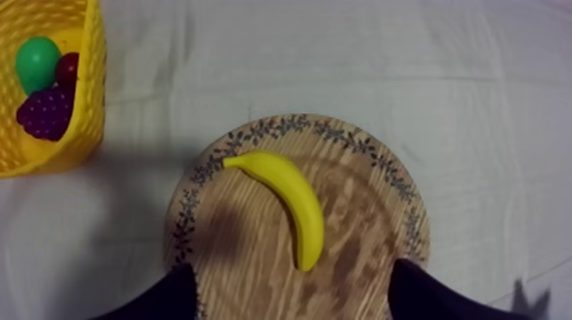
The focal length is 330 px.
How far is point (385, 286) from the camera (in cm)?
39.7
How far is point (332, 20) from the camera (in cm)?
45.1
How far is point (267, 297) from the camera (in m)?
0.387
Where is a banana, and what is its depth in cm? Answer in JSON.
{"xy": [289, 200], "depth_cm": 38.7}
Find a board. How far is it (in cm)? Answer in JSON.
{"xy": [366, 256], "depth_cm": 40.2}
